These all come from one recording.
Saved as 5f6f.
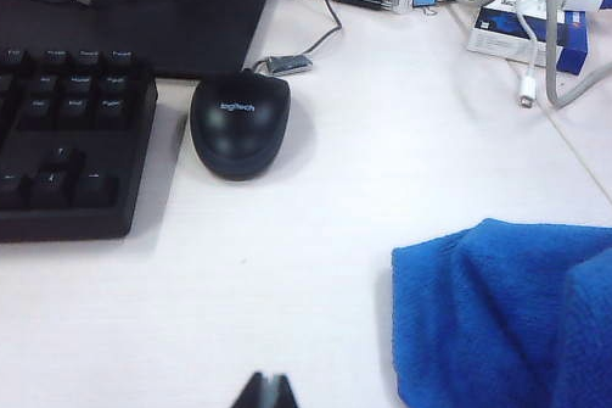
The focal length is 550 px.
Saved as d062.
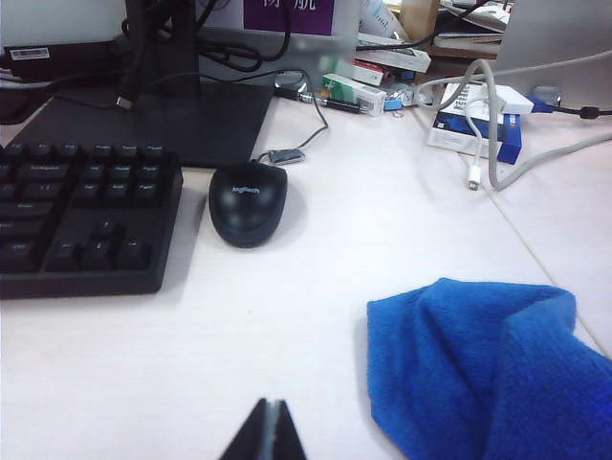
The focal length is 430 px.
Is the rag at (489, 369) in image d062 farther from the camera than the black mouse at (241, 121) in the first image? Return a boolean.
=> false
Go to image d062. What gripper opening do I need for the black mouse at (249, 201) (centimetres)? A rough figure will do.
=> around 6 cm
